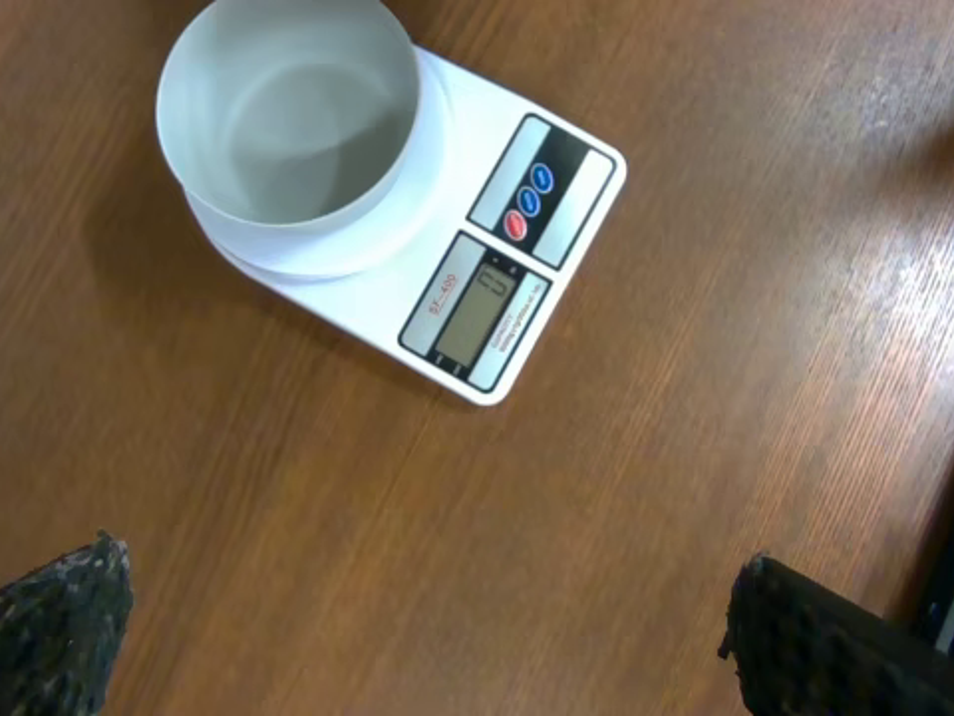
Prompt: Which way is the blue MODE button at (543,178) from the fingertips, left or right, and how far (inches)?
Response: right 2.1 in

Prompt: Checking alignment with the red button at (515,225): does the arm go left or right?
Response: right

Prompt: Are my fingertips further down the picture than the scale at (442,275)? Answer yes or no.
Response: yes

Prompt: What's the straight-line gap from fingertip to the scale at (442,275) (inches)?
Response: about 9.8 in

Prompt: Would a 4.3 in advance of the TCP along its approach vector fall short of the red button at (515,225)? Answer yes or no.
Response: yes

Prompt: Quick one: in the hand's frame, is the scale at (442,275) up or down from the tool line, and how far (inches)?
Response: down 1.4 in

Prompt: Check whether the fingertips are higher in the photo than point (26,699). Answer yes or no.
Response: yes

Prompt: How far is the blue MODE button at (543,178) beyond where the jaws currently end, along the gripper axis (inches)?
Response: about 10.8 in

